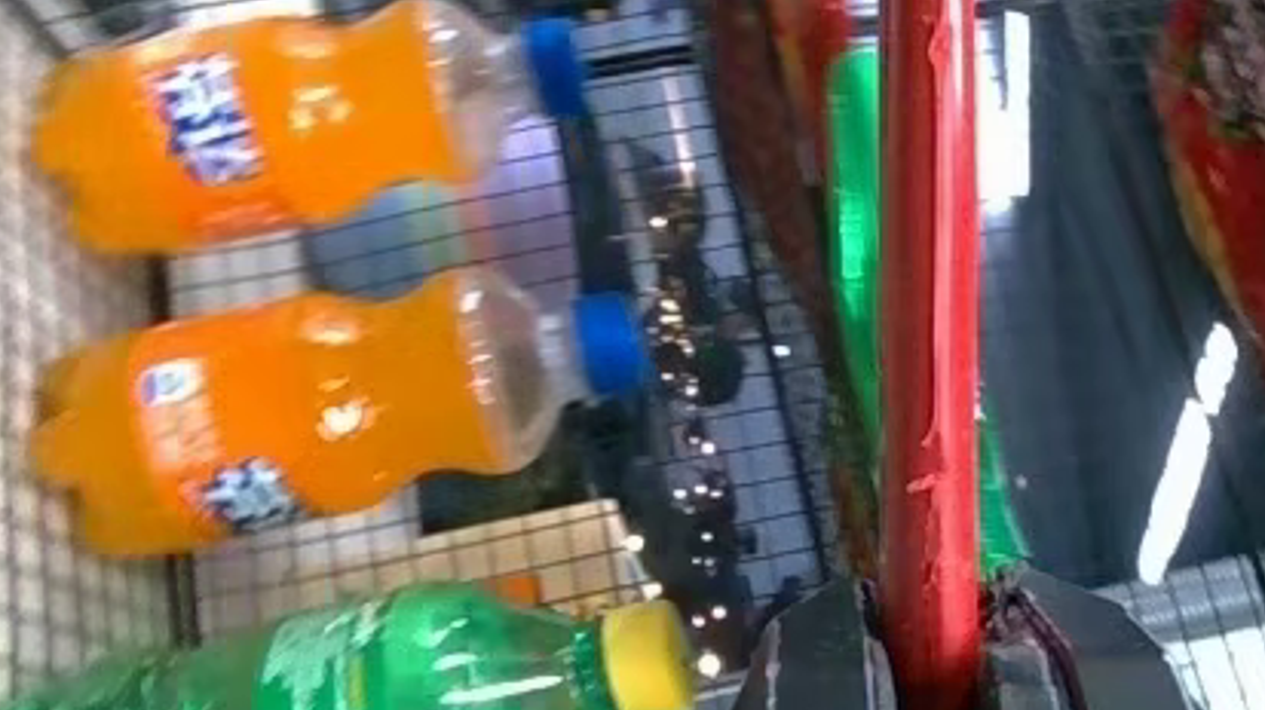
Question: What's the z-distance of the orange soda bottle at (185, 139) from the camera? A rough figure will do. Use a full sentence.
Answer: Seen from the camera, the orange soda bottle at (185, 139) lies at a depth of 34 centimetres.

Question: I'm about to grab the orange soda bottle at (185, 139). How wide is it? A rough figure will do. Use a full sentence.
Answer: For the orange soda bottle at (185, 139), the width is 6 centimetres.

